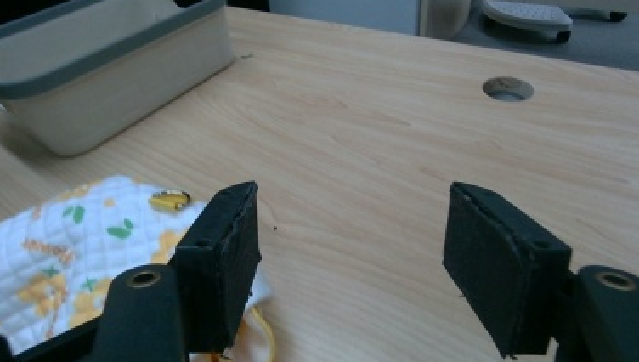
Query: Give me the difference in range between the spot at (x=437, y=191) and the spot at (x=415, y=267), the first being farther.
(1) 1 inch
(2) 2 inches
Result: (2)
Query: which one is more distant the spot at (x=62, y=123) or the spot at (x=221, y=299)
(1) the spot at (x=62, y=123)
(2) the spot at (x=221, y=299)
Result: (1)
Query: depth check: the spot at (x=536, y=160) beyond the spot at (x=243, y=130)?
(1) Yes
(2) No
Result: (2)
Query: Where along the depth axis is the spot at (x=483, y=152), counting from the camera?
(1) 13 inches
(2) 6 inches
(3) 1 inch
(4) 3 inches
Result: (1)
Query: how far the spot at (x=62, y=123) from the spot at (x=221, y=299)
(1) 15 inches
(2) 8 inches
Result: (1)
